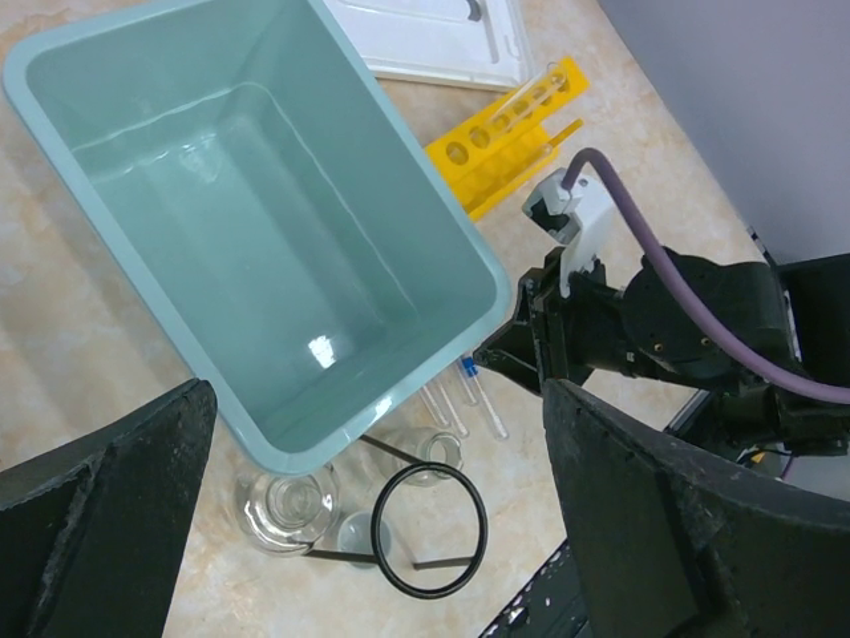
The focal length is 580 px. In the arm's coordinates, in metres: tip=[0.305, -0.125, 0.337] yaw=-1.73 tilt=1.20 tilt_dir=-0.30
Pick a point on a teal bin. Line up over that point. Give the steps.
Teal bin: at (310, 265)
Spot straight below the gripper: (267, 449)
Error right in the image ~ 0.050 m
Error up in the image ~ 0.170 m
Image right, in the arm's axes = (cos(yaw), sin(yaw)) = (cos(-1.73), sin(-1.73)) = (-0.159, -0.987)
Image up, in the arm's axes = (-sin(yaw), cos(yaw)) = (0.987, -0.159)
Move = error right * image right + error up * image up = 0.050 * (-0.159, -0.987) + 0.170 * (0.987, -0.159) = (0.160, -0.076) m
Goal = tip + move = (0.305, -0.125) + (0.160, -0.076) = (0.465, -0.201) m
Length of the move = sqrt(0.160**2 + (-0.076)**2) = 0.177 m
Lined up already (within 0.02 m)? 0.177 >= 0.02, so no
